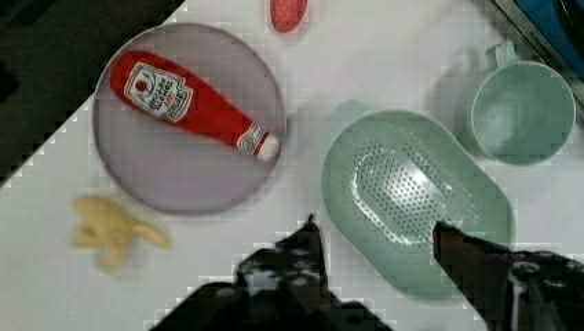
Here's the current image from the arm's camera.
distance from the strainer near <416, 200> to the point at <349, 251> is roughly 116mm
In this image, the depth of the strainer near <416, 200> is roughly 557mm.
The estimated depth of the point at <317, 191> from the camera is 585mm.
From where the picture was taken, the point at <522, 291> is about 118mm away.
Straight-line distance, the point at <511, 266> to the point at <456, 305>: 515mm.
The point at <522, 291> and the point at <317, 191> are 468mm apart.
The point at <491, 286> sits 136mm from the camera.
